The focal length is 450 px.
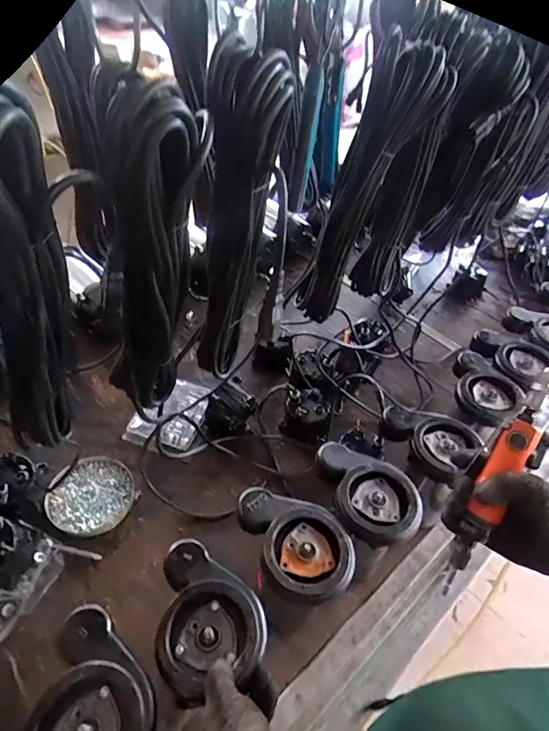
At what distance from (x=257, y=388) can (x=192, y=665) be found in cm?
59.6

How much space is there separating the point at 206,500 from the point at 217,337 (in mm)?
399

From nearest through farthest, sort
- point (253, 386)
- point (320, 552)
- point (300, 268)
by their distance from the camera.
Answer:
point (320, 552) → point (253, 386) → point (300, 268)

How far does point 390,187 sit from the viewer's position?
1.946 feet

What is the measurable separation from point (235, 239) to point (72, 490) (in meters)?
0.582

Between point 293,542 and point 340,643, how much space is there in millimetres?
208

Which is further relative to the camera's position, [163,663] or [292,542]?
[292,542]

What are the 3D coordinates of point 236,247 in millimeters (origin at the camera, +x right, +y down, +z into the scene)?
(-37, -116, 442)

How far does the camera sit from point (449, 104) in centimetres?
52.5

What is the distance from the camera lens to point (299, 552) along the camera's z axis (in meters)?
0.570

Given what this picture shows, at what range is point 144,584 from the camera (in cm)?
71.3

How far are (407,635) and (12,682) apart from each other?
0.557 m

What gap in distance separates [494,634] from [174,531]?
125.2 cm

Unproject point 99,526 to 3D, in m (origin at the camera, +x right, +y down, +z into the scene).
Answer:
(-0.288, 0.266, 0.741)

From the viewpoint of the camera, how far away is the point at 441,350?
116.6cm

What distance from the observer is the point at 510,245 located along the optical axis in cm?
149.2

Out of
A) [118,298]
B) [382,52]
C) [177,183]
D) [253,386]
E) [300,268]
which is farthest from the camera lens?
[300,268]

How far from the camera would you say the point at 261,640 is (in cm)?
50.4

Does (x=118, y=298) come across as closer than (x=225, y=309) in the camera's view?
Yes

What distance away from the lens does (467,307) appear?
133.3 centimetres

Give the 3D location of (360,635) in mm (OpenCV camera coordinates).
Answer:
(128, 405, 673)

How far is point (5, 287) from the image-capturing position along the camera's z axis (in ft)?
1.089

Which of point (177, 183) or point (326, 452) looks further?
point (326, 452)
